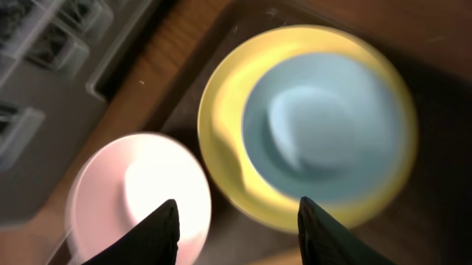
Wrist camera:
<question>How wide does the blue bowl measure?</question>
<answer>5.7 inches.</answer>
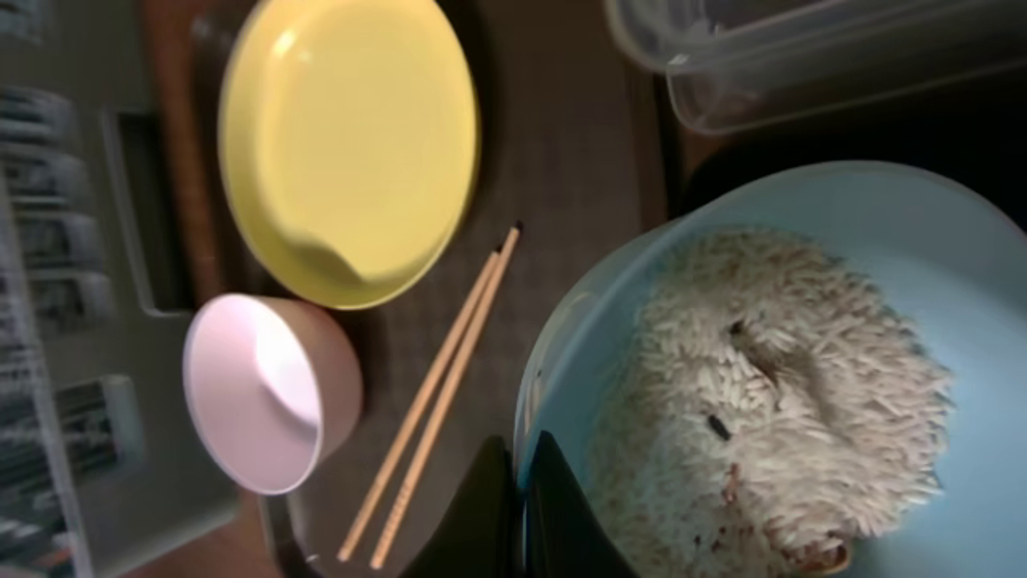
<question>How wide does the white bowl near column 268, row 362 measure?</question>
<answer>4.6 inches.</answer>
